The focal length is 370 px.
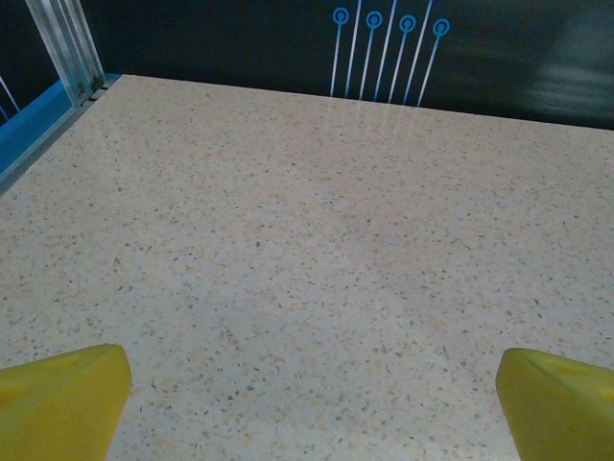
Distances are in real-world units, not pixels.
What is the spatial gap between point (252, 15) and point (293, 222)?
0.27 m

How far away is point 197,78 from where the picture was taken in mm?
490

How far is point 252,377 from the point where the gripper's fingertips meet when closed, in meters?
0.14

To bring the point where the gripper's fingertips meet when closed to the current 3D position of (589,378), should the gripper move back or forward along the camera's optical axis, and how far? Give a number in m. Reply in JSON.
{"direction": "back", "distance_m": 0.020}

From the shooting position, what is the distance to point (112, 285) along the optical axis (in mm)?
260

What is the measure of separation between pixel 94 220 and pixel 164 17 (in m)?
0.28

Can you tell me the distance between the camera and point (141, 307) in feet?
0.82

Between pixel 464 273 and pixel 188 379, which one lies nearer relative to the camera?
pixel 188 379

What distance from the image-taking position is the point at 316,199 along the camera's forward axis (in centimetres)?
33.3

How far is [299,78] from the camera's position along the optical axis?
470mm

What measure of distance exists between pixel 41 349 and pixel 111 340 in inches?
1.60

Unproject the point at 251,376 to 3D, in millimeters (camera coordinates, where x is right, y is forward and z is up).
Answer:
(-33, 223, -87)

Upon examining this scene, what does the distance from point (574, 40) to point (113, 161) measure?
0.50 meters

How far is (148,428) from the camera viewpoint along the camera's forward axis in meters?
0.20

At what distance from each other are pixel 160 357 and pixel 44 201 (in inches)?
7.41

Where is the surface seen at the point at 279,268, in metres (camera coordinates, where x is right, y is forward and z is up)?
(-0.020, 0.279, -0.029)

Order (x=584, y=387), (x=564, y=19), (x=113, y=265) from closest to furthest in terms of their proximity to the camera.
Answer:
(x=584, y=387), (x=113, y=265), (x=564, y=19)

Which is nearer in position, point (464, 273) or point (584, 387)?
point (584, 387)

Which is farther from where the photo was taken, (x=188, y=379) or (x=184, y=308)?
(x=184, y=308)

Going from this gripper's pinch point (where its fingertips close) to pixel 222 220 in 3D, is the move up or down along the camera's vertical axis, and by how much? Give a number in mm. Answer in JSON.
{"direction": "up", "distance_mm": 42}

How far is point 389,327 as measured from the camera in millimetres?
251

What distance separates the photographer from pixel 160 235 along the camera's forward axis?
11.55 inches

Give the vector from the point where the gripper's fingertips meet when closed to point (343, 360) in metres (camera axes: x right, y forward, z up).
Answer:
(0.022, 0.139, -0.047)

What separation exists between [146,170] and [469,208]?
0.982ft

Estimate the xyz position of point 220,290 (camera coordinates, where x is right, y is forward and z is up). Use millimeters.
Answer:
(-61, 263, -42)

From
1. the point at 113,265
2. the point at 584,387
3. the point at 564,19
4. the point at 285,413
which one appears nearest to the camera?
the point at 584,387

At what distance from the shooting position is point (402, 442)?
203 millimetres
